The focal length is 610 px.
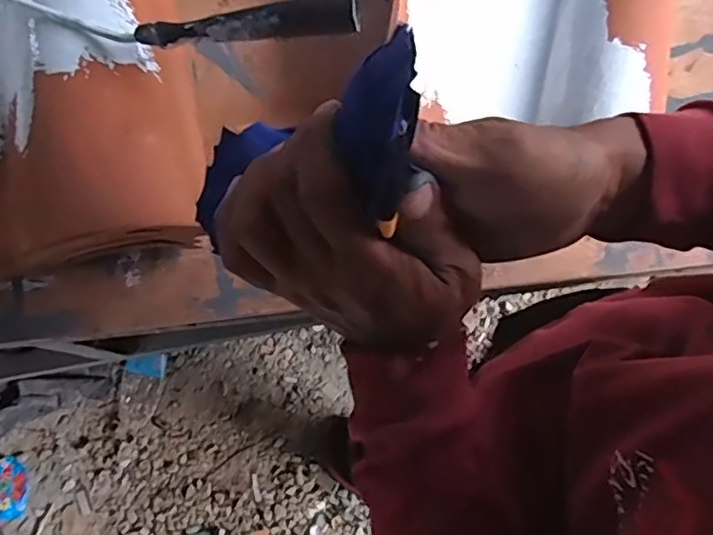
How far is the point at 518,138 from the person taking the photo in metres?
0.242

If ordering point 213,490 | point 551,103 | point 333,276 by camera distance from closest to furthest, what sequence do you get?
point 333,276 → point 551,103 → point 213,490

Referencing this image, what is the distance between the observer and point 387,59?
223mm

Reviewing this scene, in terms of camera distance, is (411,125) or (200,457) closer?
(411,125)

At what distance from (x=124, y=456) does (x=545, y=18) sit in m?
1.161

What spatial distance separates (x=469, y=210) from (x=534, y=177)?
3.3 centimetres

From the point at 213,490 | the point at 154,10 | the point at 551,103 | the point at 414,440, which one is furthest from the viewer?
the point at 213,490

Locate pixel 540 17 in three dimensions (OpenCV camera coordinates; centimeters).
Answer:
(19.4, -26.6, 64.9)

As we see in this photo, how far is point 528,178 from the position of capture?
9.60 inches

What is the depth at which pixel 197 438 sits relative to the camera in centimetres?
131.6

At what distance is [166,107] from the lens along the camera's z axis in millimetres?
394

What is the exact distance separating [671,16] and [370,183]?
597mm

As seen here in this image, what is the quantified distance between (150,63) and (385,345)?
0.248 meters

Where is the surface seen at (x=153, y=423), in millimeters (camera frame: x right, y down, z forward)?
(-445, 341, 1312)

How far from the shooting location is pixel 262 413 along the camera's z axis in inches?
53.09

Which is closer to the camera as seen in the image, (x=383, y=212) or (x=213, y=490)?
(x=383, y=212)

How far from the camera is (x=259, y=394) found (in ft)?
4.439

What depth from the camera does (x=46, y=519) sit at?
49.05 inches

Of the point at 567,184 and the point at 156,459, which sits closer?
the point at 567,184

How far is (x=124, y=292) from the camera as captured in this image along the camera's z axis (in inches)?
22.75

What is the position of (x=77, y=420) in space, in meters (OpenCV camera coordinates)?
(-0.611, 0.334, 1.299)

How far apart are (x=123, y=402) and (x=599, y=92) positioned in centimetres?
112.7

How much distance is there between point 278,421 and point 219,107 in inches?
33.56
